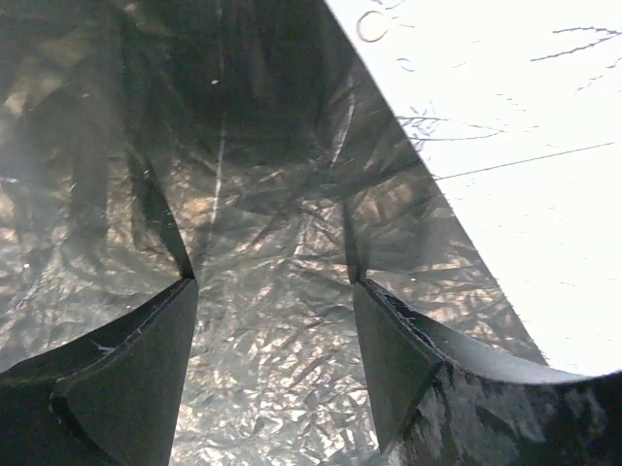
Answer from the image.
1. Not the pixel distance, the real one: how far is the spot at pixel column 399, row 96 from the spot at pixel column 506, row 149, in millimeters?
40
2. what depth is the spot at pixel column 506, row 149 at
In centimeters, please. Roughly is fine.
14
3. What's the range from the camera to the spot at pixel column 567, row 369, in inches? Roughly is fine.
7
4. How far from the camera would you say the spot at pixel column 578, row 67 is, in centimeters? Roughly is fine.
13
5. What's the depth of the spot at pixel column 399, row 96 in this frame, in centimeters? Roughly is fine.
13
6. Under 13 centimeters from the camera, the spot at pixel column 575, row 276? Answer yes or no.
No
